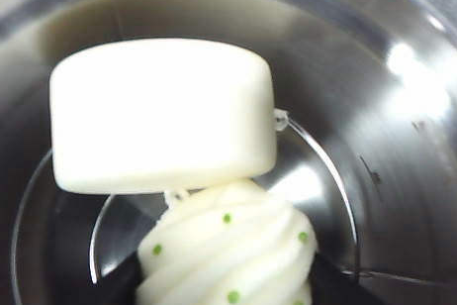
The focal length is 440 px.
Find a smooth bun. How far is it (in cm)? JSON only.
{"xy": [162, 116], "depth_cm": 10.2}
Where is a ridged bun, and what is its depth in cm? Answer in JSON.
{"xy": [228, 303], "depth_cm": 9.7}
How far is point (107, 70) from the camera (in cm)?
10.3
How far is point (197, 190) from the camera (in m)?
0.113
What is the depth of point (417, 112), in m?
0.098
